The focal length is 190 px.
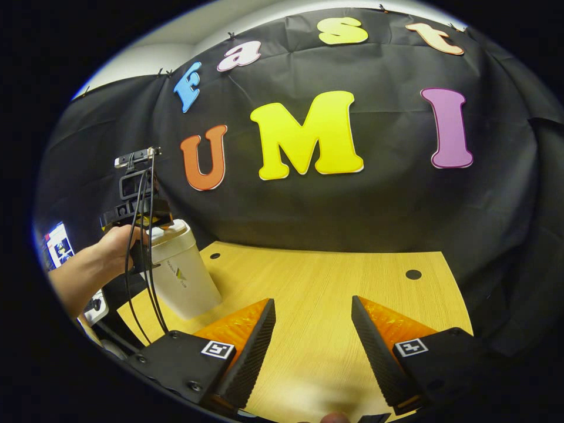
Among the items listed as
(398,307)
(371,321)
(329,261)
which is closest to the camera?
(371,321)

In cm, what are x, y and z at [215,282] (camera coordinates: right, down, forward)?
(-26.0, 29.5, 63.0)

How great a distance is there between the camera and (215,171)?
0.759 m

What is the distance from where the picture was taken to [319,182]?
0.580 m

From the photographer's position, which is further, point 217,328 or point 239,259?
point 239,259

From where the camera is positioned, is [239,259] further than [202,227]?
No

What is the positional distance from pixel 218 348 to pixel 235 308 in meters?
0.500

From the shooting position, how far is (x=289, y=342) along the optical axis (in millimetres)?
343

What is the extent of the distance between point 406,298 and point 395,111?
0.604 m

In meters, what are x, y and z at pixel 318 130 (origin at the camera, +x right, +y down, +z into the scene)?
(0.101, -0.285, 0.522)

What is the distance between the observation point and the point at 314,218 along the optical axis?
64.8 cm

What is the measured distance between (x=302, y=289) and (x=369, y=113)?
0.636 m

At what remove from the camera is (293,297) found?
0.503 m

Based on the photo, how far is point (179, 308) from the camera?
1.362 feet

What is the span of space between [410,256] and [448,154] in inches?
16.68

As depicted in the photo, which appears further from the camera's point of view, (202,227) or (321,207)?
(202,227)

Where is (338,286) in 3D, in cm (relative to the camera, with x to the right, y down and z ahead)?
(16.3, 25.9, 51.1)

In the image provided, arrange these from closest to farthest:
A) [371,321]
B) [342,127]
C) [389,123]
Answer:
[371,321] < [389,123] < [342,127]

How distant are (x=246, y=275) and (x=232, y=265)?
0.112 meters

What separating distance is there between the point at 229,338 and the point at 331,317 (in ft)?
1.352

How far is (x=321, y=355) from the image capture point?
28.6 cm

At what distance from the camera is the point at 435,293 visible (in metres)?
0.342

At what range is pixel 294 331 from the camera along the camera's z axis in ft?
1.233
